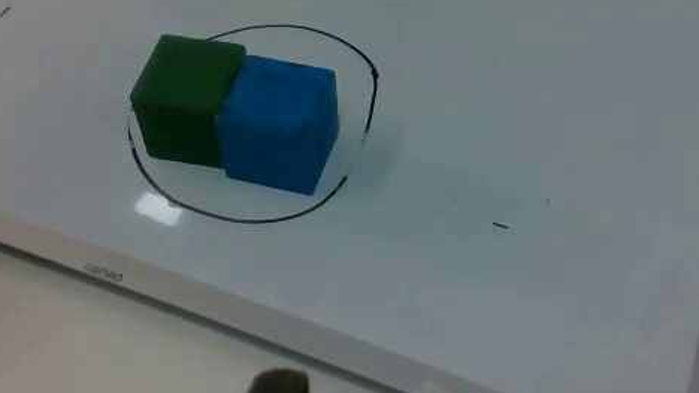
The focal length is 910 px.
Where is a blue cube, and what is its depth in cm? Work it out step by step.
Pixel: (278, 118)
Opposite edges: (265, 184), (290, 63)
Span in pixels = √((290 − 265)² + (184 − 63)²) = 124 px
True span ≈ 6.7 cm
Distance = focal length × true span / span in pixels = 910 × 6.7 / 124 = 49.2 cm
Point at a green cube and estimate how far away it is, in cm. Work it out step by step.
Pixel: (185, 81)
Opposite edges: (170, 159), (195, 39)
Span in pixels = √((195 − 170)² + (159 − 39)²) = 123 px
True span ≈ 6.7 cm
Distance = focal length × true span / span in pixels = 910 × 6.7 / 123 = 49.6 cm
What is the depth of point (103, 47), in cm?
57.7
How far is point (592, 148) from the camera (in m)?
0.509
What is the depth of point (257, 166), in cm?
48.4
